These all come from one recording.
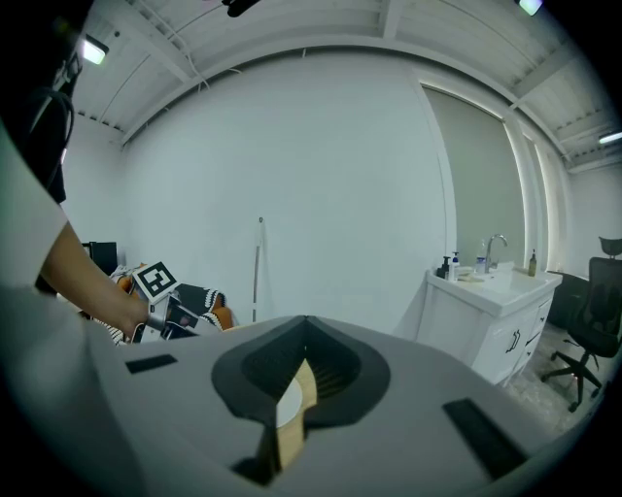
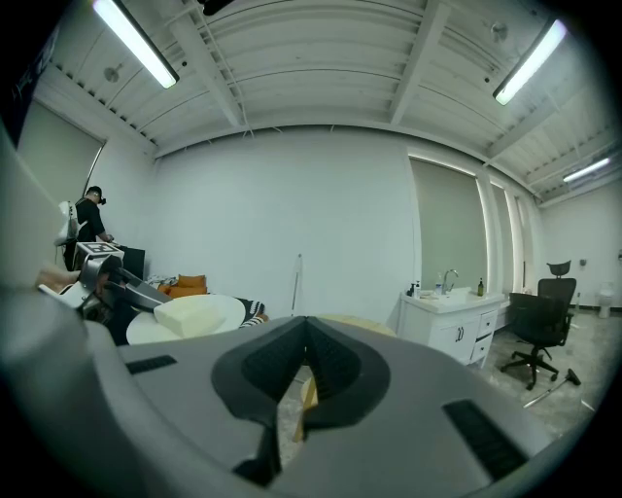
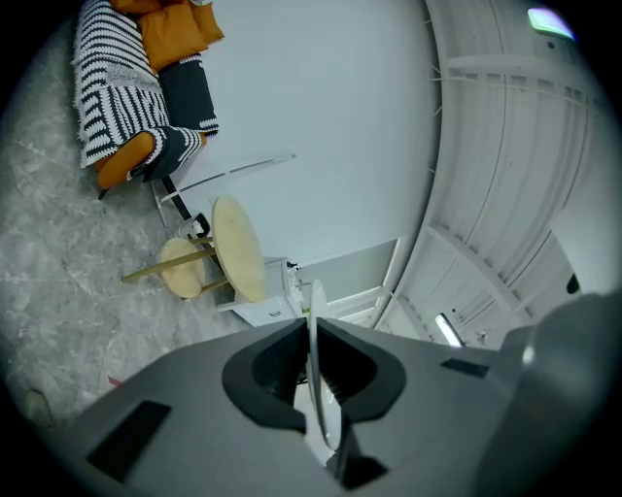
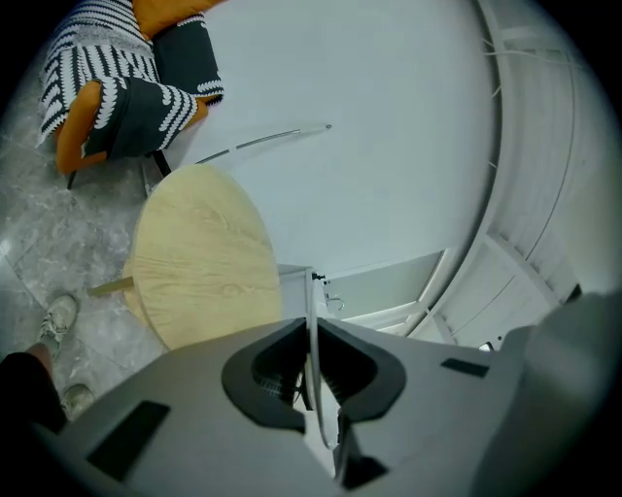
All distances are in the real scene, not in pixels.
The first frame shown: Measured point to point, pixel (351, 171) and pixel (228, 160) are 813 millimeters apart.
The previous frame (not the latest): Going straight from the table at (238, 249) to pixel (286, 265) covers 926 millimeters.
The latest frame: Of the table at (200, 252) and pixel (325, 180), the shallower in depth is the table at (200, 252).
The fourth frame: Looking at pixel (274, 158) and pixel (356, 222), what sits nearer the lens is pixel (274, 158).
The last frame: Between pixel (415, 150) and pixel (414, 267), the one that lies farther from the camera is pixel (414, 267).
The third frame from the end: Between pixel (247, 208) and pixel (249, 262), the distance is 567 millimeters.
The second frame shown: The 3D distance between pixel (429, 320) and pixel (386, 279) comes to 514 millimeters.
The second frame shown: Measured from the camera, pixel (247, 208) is 1413 millimeters away.
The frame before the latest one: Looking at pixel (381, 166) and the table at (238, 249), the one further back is pixel (381, 166).
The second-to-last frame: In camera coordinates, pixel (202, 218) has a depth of 1058 millimeters.
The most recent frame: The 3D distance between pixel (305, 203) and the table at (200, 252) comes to 740 millimeters.
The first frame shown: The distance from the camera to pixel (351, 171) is 738 millimeters.
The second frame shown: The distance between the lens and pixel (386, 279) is 1239 millimeters.
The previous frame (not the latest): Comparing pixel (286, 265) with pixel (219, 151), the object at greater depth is pixel (286, 265).
